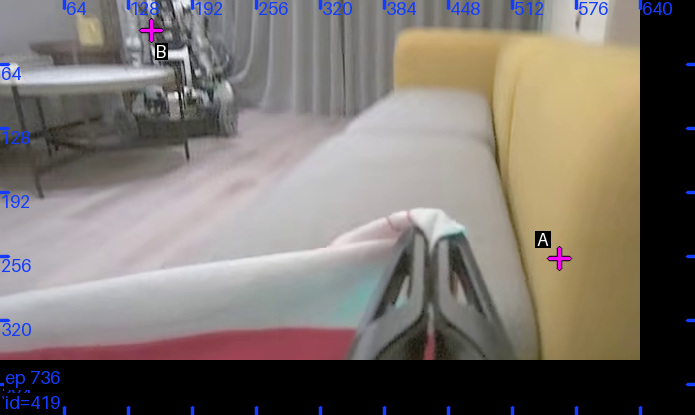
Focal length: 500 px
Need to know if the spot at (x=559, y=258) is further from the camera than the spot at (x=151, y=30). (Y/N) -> N.
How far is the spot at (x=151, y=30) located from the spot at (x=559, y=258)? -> Roughly 2.84 m.
